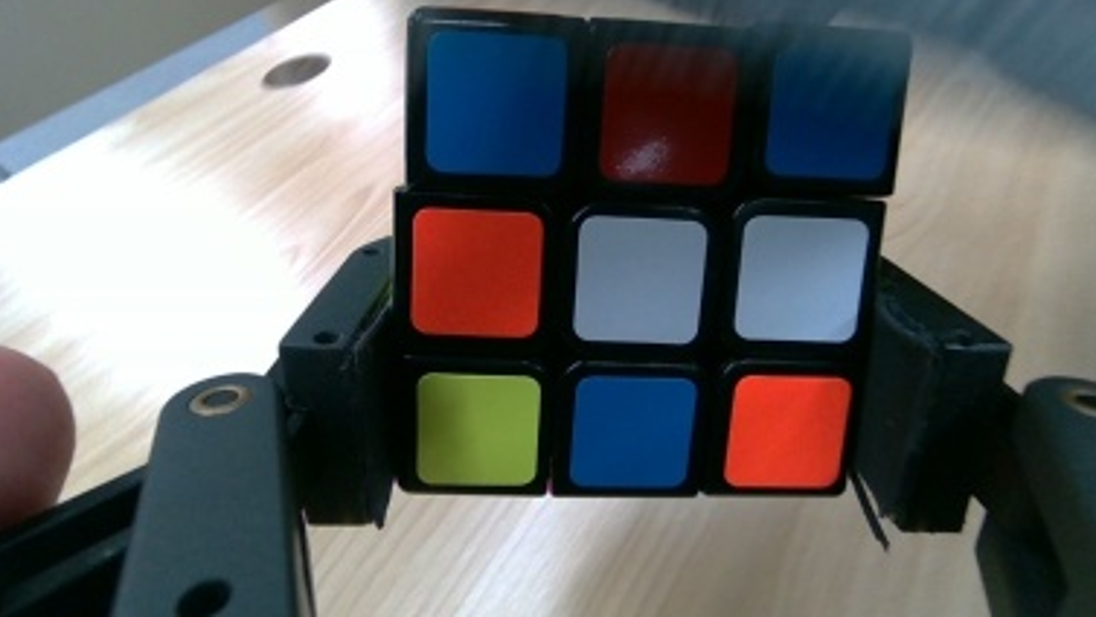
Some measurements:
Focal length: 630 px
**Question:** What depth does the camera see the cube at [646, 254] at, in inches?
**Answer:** Roughly 3.2 in from the viewpoint.

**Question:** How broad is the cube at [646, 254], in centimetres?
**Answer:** 1.6 cm, roughly.

